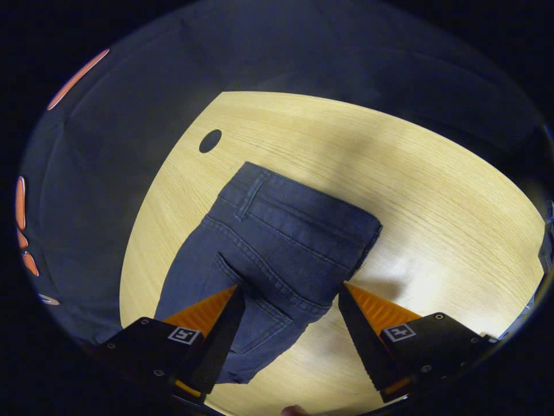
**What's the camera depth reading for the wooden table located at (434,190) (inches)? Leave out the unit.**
5.0

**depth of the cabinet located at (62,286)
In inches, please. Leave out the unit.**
not in view

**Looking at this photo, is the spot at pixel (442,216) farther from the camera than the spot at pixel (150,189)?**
no

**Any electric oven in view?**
no

